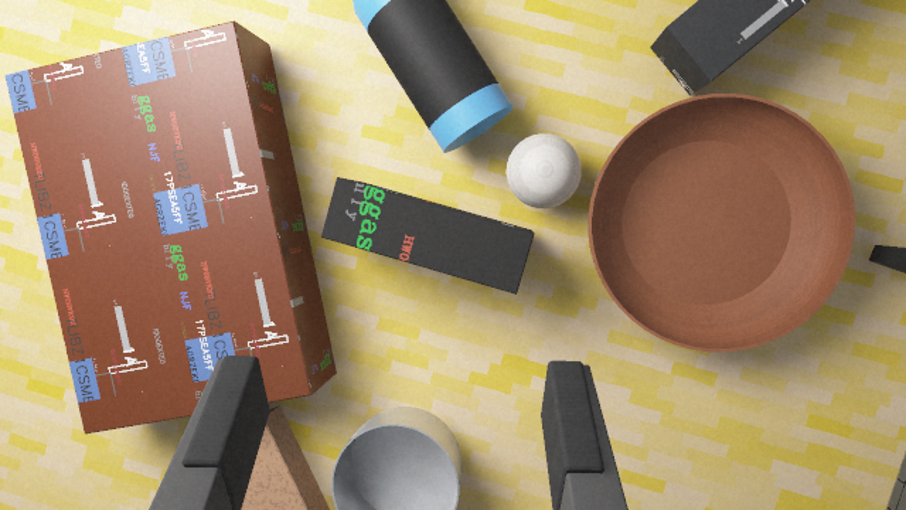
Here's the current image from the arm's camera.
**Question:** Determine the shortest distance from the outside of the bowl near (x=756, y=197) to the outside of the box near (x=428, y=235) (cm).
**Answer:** 3.0

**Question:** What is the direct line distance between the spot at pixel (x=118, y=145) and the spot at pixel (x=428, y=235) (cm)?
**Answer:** 18.3

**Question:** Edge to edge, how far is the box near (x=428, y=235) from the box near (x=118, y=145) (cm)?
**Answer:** 2.6

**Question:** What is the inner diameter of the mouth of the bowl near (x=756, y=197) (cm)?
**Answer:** 13.7

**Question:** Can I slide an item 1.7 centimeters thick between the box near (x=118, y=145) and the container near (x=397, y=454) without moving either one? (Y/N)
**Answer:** Y

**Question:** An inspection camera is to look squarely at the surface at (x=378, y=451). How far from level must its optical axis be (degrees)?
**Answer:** 90

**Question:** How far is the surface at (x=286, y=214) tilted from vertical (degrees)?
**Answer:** 0

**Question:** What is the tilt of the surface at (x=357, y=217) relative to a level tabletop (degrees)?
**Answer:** 0

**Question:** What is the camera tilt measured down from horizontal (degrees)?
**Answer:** 83

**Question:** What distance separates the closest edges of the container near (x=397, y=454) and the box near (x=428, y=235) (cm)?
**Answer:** 9.2

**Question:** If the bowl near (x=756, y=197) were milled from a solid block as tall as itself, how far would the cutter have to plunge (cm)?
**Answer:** 2.7

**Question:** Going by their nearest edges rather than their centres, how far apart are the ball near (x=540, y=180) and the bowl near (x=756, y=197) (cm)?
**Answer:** 0.9

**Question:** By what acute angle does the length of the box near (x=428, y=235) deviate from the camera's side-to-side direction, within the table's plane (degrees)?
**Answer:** 16

